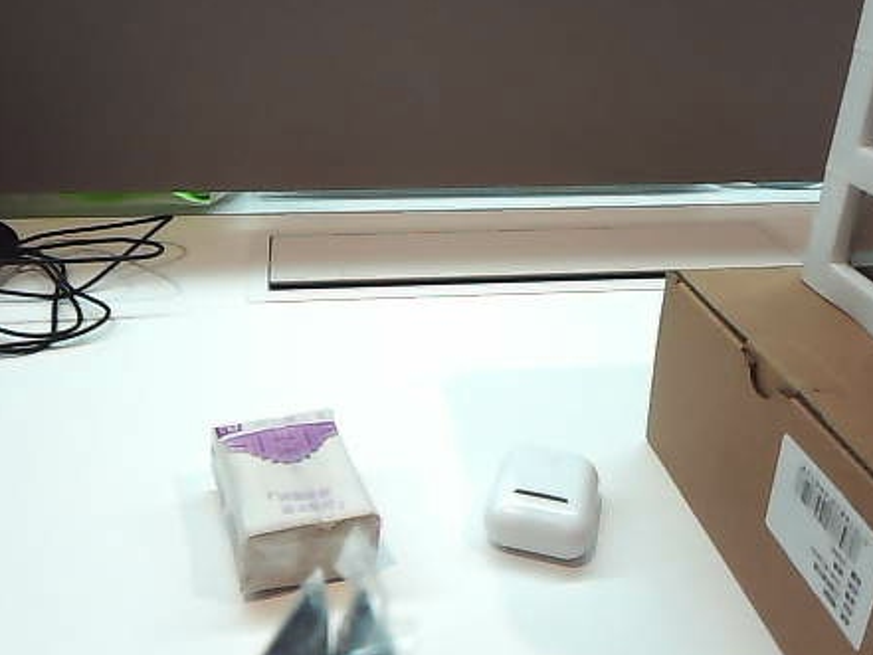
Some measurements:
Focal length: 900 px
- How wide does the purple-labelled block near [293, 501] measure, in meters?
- Roughly 0.05 meters.
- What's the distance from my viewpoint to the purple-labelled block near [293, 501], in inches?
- Roughly 13 inches.
